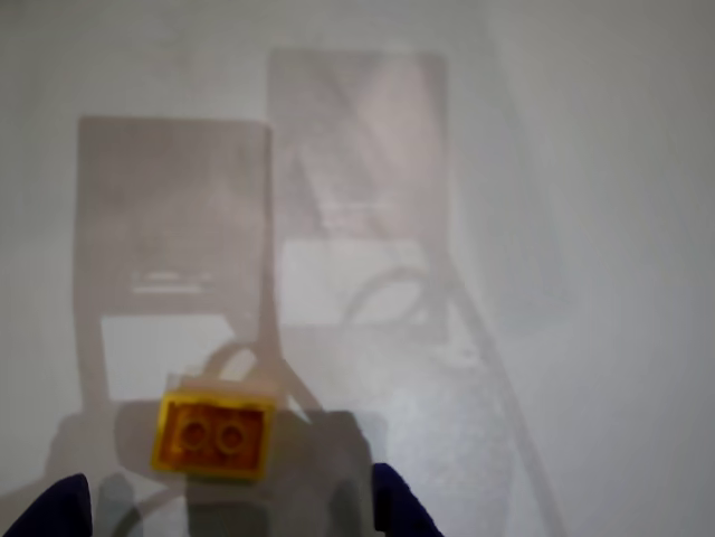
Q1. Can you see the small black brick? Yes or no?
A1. no

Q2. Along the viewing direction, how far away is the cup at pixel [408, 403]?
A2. I don't see any cup in this image.

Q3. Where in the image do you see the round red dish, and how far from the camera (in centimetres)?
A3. I'd need a view that shows the round red dish, and this one doesn't.

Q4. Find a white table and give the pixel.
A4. [581, 224]

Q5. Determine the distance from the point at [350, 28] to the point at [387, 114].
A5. around 3.1 cm

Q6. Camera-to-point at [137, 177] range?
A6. around 11.7 cm

